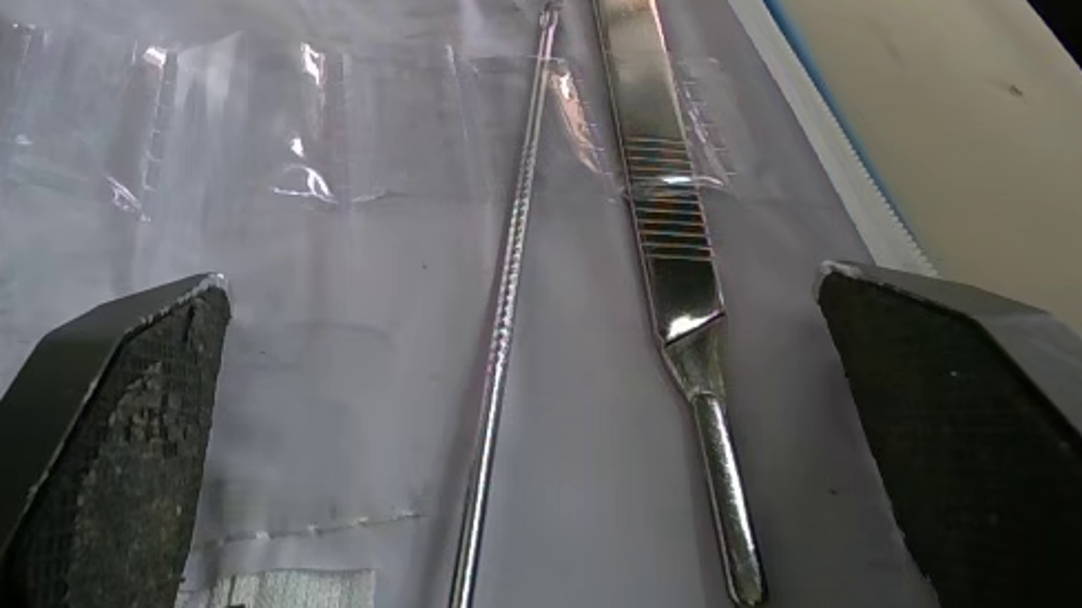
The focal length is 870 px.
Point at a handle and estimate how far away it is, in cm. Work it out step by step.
Pixel: (711, 412)
Endpoints: (707, 395), (751, 607)
Apparent span = √((751 − 707)² + (607 − 395)²) = 217 px
Actual span ≈ 2.1 cm
Depth = focal length × actual span / apparent span = 870 × 2.1 / 217 = 8.4 cm
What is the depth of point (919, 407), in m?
0.079
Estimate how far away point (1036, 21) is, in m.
0.153
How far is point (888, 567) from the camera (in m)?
0.082
